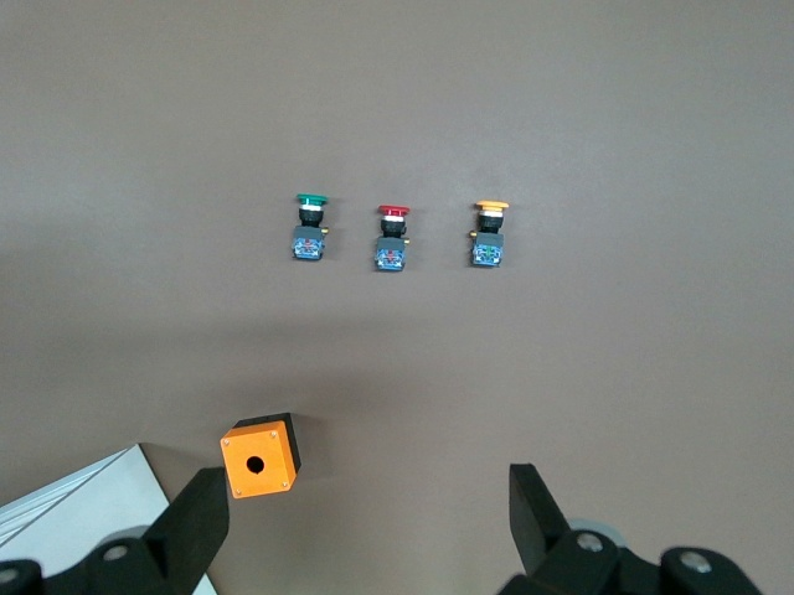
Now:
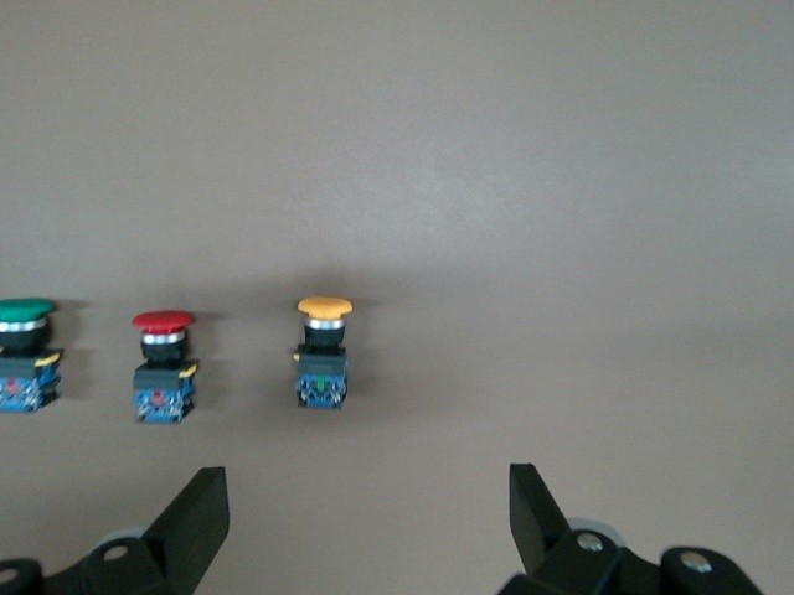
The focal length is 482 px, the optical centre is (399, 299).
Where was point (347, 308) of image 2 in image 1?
[506, 205]
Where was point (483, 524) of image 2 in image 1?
[578, 357]
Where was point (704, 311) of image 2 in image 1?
[731, 222]
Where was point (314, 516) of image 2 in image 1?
[470, 344]
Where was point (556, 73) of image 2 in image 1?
[641, 67]
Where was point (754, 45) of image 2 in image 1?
[773, 49]
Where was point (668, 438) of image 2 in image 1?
[704, 307]
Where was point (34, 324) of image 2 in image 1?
[320, 208]
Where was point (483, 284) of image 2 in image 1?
[587, 198]
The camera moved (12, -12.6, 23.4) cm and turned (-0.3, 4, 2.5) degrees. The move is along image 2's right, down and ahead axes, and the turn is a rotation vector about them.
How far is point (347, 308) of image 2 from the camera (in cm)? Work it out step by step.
Match in image 1: (506, 205)
Lens distortion: small
With the camera's turn undone = (506, 205) rotated by (0.3, -4, -2.5) degrees = (467, 200)
Disparity in x = 467 − 347 = 120 px
Pixels from centre = 467 − 399 = 68 px
Depth = (focal length × move right − pixels from centre × move ahead) ÷ disparity = (482 × 12 − 68 × 23.4) ÷ 120 = (5784 − 1591.2) ÷ 120 = 4192.8 ÷ 120 = 34.9 cm
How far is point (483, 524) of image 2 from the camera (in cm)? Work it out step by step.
Match in image 1: (578, 357)
Lens distortion: small
With the camera's turn undone = (578, 357) rotated by (0.3, -4, -2.5) degrees = (543, 346)
Disparity in y = 346 − 524 = -178 px
Pixels from centre = 346 − 299 = 47 px
Depth = (focal length × move down − pixels from centre × move ahead) ÷ disparity = (482 × (-12.6) − 47 × 23.4) ÷ (-178) = (-6073.2 − 1099.8) ÷ (-178) = -7173 ÷ (-178) = 40.3 cm
